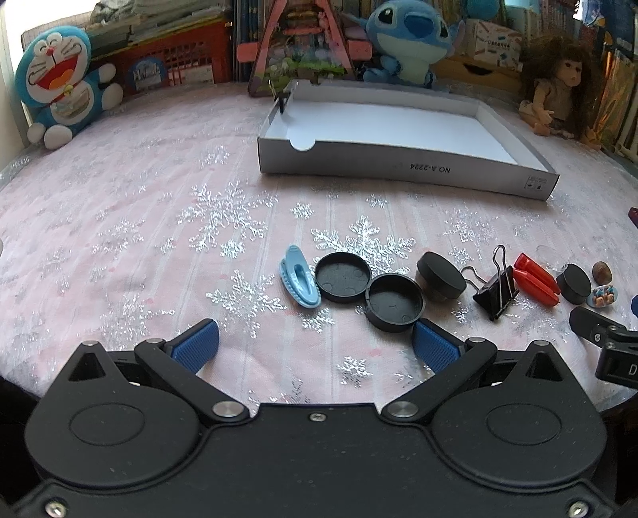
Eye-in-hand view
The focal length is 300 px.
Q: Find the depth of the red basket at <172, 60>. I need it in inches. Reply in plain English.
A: The red basket at <172, 60> is at a depth of 18.0 in.
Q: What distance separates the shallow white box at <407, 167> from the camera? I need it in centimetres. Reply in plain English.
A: Looking through the camera, the shallow white box at <407, 167> is about 24.2 cm away.
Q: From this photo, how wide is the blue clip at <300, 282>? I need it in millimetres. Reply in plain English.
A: Measured across, the blue clip at <300, 282> comes to 18 mm.
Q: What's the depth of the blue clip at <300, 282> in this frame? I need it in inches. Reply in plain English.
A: From the viewpoint of this photo, the blue clip at <300, 282> is 6.6 in away.
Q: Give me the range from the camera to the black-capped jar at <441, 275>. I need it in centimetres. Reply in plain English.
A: The depth of the black-capped jar at <441, 275> is 15.6 cm.
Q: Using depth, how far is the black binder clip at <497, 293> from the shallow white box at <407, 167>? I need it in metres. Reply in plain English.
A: The segment joining the black binder clip at <497, 293> and the shallow white box at <407, 167> has a length of 0.134 m.
